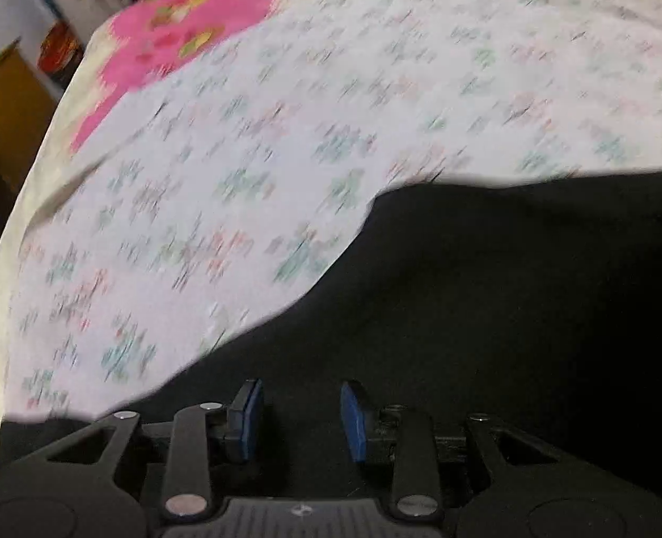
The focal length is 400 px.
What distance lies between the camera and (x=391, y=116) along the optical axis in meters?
0.272

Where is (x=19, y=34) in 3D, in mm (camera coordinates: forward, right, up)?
(1122, -1370, 1129)

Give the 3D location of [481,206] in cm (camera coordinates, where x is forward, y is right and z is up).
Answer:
(16.5, 6.7, 2.8)

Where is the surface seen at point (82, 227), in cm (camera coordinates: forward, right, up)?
(29.2, -21.5, 4.0)

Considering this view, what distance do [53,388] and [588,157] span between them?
40.1 centimetres

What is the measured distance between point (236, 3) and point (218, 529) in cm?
65.5

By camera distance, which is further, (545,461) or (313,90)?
(313,90)

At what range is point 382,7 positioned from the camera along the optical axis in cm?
38.8

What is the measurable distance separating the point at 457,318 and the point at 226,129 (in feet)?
0.858

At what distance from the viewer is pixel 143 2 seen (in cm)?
63.3

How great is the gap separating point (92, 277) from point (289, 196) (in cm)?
15.8

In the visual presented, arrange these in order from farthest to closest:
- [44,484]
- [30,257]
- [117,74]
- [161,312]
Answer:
[117,74] → [30,257] → [161,312] → [44,484]

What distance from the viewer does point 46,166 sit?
0.385 metres

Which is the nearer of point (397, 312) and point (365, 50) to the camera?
point (397, 312)

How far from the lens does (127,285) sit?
23.9cm

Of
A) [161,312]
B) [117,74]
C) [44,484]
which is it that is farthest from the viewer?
[117,74]

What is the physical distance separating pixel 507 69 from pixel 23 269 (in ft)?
1.528

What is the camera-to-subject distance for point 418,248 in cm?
16.1

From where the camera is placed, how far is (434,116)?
0.263m

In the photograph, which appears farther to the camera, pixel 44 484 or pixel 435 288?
pixel 435 288

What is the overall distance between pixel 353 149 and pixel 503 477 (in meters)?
0.233

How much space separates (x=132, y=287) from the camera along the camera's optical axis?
0.238 metres

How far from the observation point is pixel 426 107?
270 mm
